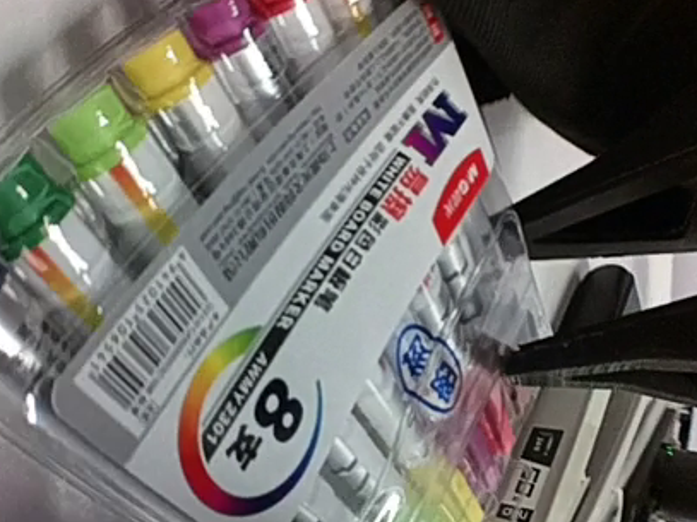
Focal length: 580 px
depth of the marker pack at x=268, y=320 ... 8 cm
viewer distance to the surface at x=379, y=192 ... 10 cm
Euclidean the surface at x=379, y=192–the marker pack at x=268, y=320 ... 3 cm
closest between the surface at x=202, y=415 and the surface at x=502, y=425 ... the surface at x=202, y=415
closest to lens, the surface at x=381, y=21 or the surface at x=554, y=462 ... the surface at x=381, y=21
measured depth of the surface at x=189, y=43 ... 7 cm
